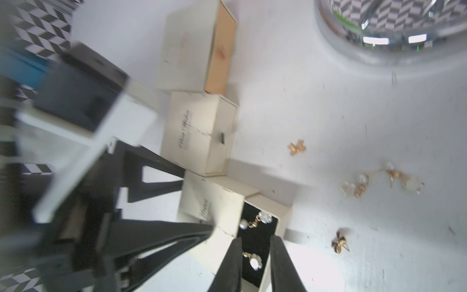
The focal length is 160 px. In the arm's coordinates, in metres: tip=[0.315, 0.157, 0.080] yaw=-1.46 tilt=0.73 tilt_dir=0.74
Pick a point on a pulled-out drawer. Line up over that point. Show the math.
Pulled-out drawer: pixel (275, 204)
Where the gripper would land: (276, 217)
Error right in the image ≈ -0.002 m
Error up in the image ≈ 0.009 m
Image right, in the arm's axes = (cos(yaw), sin(yaw)) = (cos(-1.46), sin(-1.46)) = (0.111, -0.994)
Image up, in the arm's axes = (-sin(yaw), cos(yaw)) = (0.994, 0.111)
Move = error right × image right + error up × image up = -0.002 × (0.111, -0.994) + 0.009 × (0.994, 0.111) = (0.009, 0.003) m
Goal = tip + move = (0.315, 0.157) + (0.009, 0.003) = (0.324, 0.160) m
Distance to move = √(0.009² + 0.003²) = 0.009 m
Lined up already (within 0.02 m)? 0.009 < 0.02, so yes
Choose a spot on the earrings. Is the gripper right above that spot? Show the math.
Earrings: pixel (263, 218)
Where the gripper would land: (276, 217)
Error right in the image ≈ -0.012 m
Error up in the image ≈ -0.002 m
Image right, in the arm's axes = (cos(yaw), sin(yaw)) = (cos(-1.46), sin(-1.46)) = (0.111, -0.994)
Image up, in the arm's axes = (-sin(yaw), cos(yaw)) = (0.994, 0.111)
Move = error right × image right + error up × image up = -0.012 × (0.111, -0.994) + (-0.002) × (0.994, 0.111) = (-0.003, 0.012) m
Goal = tip + move = (0.315, 0.157) + (-0.003, 0.012) = (0.312, 0.169) m
Distance to move = √((-0.003)² + 0.012²) = 0.012 m
Lined up (within 0.02 m)? 0.012 < 0.02, so yes
